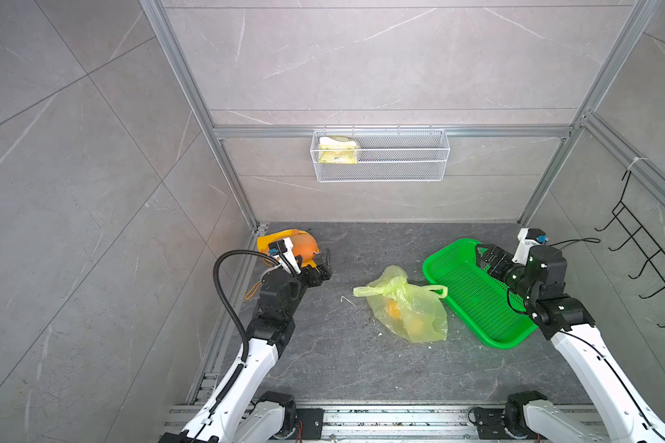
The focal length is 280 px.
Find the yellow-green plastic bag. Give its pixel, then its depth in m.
(417, 313), 0.784 m
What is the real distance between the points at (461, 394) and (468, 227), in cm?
67.2
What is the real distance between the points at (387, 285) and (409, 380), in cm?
28.6
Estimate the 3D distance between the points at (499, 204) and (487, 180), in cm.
15.5
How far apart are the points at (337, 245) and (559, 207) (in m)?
0.86
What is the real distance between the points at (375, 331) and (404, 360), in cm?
12.7
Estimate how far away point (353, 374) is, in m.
0.84
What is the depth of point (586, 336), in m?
0.48
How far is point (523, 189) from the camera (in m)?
1.14
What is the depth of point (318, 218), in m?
1.26
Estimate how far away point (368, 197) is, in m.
1.17
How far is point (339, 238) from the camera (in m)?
1.18
